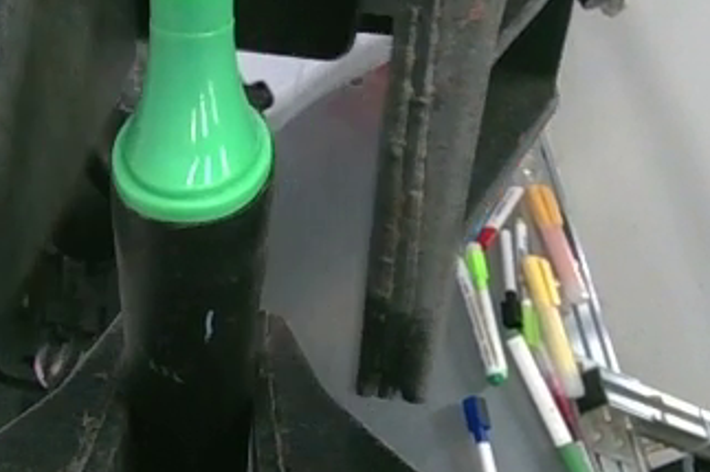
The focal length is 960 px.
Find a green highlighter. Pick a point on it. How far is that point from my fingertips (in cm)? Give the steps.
Where the fingertips would meet: pixel (202, 333), depth ≈ 14.9 cm
Green highlighter: pixel (194, 227), depth ≈ 9.1 cm
Ahead = object depth - fingertip depth = 9.1 - 14.9 = -5.8 cm
Right of the fingertips ≈ 0.2 cm
Down from the fingertips ≈ -1.7 cm
Total distance = sqrt(ahead^2 + right^2 + down^2) = sqrt((-5.8)^2 + 0.2^2 + (-1.7)^2) = 6.0 cm
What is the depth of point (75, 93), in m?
0.13
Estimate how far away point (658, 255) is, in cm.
254.6
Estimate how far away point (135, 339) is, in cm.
10.4
